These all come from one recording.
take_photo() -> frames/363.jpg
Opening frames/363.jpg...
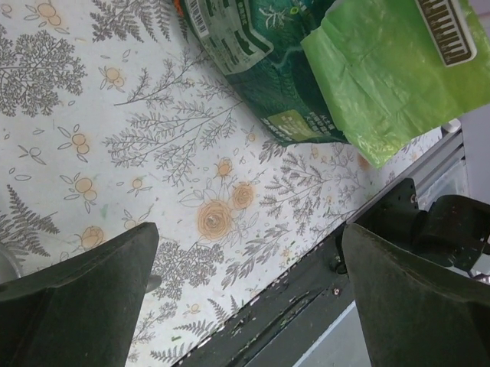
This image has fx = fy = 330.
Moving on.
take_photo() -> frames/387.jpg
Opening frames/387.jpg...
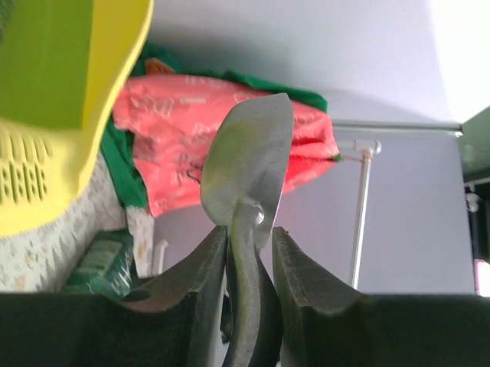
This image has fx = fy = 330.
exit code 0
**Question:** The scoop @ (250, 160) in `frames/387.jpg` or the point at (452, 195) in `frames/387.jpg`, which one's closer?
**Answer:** The scoop @ (250, 160) in `frames/387.jpg`

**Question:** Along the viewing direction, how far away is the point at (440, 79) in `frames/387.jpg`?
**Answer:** About 784 millimetres

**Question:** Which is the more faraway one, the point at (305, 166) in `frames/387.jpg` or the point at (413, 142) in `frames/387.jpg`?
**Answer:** The point at (413, 142) in `frames/387.jpg`

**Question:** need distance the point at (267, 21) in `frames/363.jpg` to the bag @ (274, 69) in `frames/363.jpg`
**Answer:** About 39 millimetres

